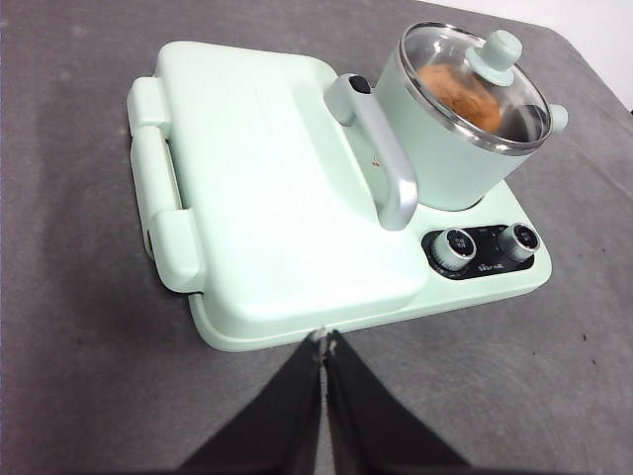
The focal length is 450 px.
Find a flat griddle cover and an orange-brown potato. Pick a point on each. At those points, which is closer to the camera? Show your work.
Flat griddle cover: pixel (268, 178), depth ≈ 32.3 cm
Orange-brown potato: pixel (457, 91), depth ≈ 40.3 cm
Depths: 32.3 < 40.3
Closer: flat griddle cover
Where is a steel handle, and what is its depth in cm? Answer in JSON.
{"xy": [381, 148], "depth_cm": 33.7}
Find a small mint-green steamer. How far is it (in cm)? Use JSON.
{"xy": [445, 148], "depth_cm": 37.0}
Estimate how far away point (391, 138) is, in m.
0.342
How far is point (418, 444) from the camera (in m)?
0.071
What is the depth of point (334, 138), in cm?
37.3
